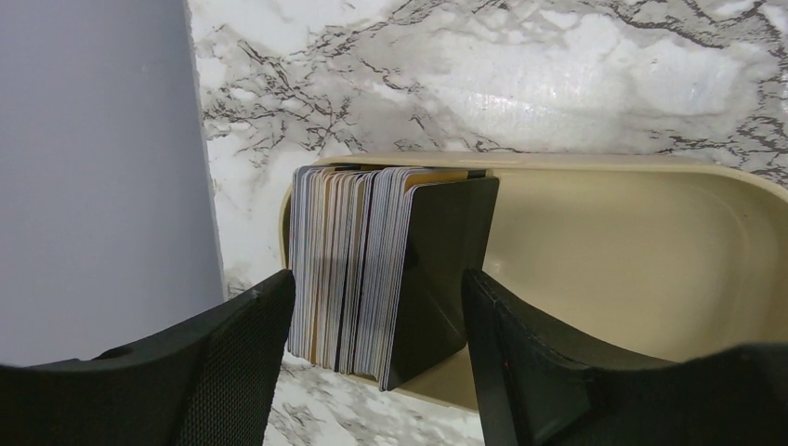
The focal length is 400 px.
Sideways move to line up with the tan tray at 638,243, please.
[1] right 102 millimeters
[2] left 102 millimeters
1
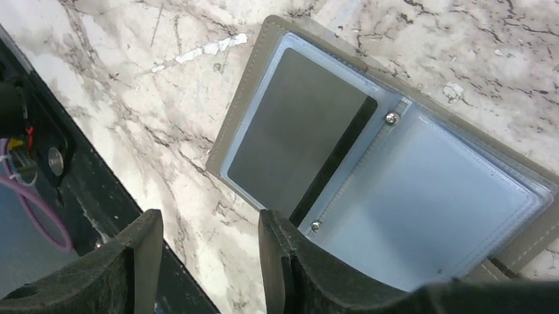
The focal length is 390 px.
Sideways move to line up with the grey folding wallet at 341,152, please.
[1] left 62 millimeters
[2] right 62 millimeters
2
